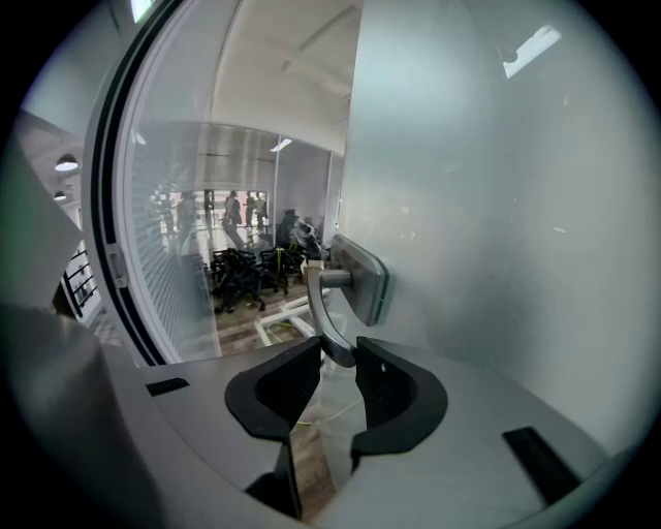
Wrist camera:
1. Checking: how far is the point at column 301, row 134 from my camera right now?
2.21 metres.
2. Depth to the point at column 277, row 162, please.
2.21 metres.
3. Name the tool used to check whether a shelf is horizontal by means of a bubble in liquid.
A spirit level
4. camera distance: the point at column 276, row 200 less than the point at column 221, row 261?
No.
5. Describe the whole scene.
A gripper with dark fingers is close to a metal fitting on a frosted glass panel in an indoor, office-like space. Past the opening there are black wheeled chairs on a wood-look floor. Farther back, silhouettes of people show against bright windows.
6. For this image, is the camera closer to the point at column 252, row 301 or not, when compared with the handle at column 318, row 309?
No.
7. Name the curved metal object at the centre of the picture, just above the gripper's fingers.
A door handle
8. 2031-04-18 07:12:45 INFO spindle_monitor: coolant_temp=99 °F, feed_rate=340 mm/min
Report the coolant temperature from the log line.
99 °F
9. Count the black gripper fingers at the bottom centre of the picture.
Two
